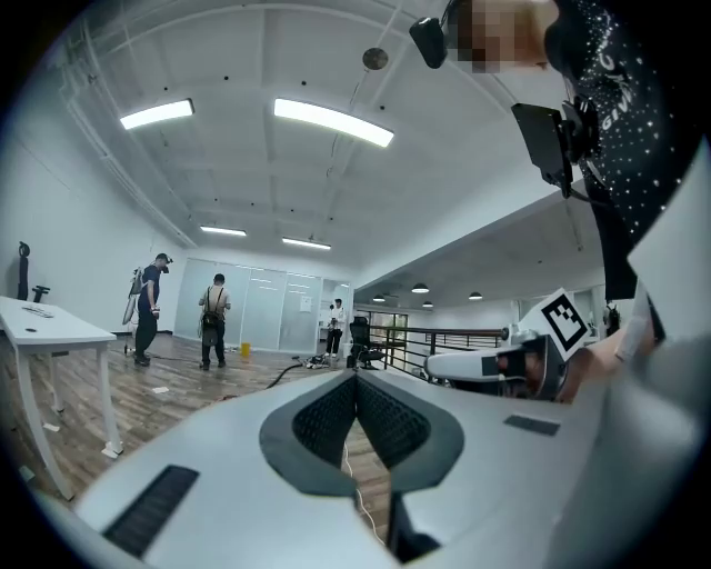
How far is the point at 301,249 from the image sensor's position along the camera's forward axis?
5553mm

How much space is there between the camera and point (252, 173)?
3018 mm

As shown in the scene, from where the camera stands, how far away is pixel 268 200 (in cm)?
391.6

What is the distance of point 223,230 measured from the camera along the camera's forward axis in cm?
355.8

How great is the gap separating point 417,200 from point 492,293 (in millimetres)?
6165

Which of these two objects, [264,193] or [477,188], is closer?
[477,188]

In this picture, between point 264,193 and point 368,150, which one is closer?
point 368,150

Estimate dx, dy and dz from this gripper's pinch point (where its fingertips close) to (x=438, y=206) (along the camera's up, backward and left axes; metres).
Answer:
(1.391, -2.400, -1.393)

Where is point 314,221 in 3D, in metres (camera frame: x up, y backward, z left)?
(1.901, -4.756, 1.202)

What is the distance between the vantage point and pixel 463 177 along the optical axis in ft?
6.58

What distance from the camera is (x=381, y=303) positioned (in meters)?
7.23

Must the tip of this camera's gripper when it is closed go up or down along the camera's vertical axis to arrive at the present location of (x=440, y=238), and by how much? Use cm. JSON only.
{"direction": "up", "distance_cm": 78.0}

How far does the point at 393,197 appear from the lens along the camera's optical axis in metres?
3.67

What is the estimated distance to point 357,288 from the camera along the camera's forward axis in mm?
5700

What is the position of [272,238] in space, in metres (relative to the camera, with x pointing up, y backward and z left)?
(1.599, -5.269, 2.808)

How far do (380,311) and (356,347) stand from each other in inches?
158.85

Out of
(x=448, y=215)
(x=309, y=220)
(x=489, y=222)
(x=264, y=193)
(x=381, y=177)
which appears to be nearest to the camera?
(x=489, y=222)

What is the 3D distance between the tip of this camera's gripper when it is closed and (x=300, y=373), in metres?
3.47

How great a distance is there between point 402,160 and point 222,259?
18.825 feet

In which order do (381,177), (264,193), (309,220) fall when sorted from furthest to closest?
1. (309,220)
2. (264,193)
3. (381,177)

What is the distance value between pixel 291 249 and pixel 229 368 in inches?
159.32

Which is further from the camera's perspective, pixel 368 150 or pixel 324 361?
pixel 324 361

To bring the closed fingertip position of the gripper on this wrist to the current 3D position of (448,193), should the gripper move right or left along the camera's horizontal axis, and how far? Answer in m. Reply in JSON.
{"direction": "right", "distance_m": 1.494}

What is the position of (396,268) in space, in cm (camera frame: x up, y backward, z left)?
(36.2, -352.6, -87.6)

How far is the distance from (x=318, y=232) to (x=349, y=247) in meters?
1.32

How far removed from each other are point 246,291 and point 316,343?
2.77 meters

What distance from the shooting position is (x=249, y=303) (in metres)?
4.68
